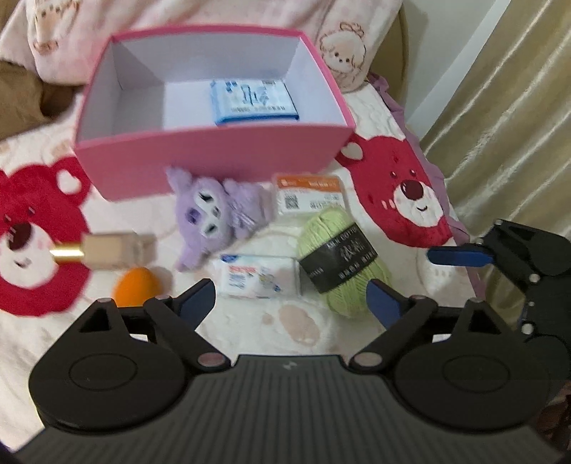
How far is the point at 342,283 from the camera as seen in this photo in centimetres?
25.2

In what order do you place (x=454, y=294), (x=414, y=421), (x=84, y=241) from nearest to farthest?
(x=414, y=421), (x=84, y=241), (x=454, y=294)

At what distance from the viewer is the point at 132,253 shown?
244mm

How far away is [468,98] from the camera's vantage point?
536mm

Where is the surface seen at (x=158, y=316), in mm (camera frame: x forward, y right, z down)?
(79, -44, 32)

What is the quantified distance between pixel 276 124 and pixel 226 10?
0.246m

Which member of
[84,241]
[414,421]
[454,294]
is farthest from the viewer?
[454,294]

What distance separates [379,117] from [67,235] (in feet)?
1.760

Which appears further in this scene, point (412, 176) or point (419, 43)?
point (419, 43)

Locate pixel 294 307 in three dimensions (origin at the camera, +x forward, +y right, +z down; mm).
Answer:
(283, 6, 92)

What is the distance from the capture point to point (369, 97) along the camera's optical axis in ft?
1.563

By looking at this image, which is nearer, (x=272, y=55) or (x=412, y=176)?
(x=272, y=55)

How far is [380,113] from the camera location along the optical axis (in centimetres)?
46.5

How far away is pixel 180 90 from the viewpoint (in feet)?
1.167

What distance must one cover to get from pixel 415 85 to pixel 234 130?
871 millimetres

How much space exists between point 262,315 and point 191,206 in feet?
0.443

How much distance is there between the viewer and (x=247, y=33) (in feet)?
1.016

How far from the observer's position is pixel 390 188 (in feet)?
1.295

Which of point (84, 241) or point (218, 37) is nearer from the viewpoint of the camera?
point (84, 241)

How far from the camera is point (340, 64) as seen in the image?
15.88 inches

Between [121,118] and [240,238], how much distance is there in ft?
0.841

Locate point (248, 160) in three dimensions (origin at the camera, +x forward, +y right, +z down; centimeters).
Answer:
(27.9, -4.4, -6.8)

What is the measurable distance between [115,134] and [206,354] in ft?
1.179
